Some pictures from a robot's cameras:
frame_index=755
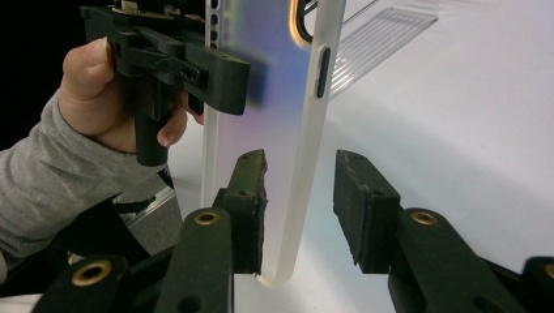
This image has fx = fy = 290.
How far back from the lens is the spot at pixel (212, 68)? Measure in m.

0.118 metres

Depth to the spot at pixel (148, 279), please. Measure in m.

0.062 metres

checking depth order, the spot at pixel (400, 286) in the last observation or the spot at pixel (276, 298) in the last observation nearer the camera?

The spot at pixel (400, 286) in the last observation

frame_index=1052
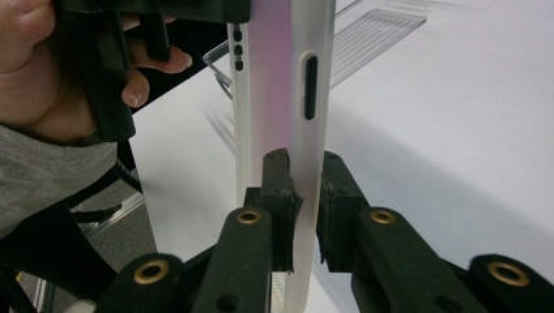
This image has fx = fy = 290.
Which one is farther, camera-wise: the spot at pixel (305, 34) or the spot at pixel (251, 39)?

The spot at pixel (251, 39)

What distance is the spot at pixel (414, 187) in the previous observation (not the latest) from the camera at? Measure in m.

0.227 metres

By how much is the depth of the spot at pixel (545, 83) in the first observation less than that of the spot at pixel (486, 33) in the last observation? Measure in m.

0.055 metres

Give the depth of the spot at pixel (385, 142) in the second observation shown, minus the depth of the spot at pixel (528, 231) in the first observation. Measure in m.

0.069 metres

